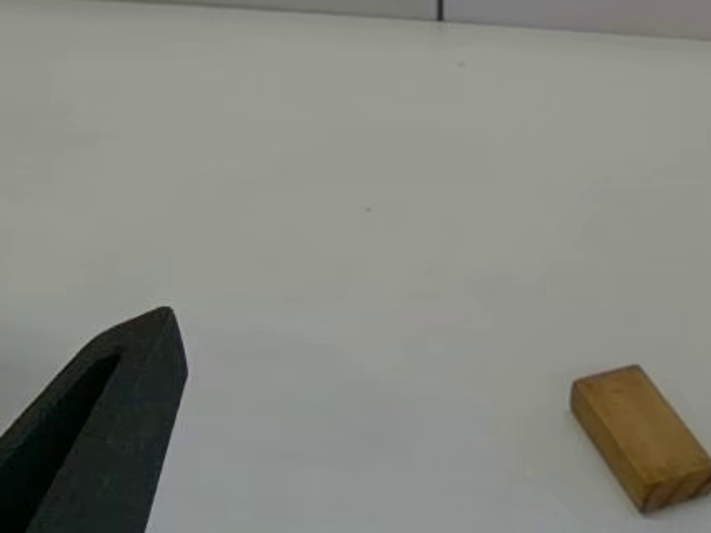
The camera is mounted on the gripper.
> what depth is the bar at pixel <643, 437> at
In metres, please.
0.356
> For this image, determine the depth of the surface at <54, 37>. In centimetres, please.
69.5
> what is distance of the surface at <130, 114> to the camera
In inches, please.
23.8
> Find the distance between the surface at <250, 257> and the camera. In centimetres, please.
48.6
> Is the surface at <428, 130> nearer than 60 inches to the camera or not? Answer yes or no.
yes
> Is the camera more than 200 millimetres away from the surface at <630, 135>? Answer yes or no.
yes
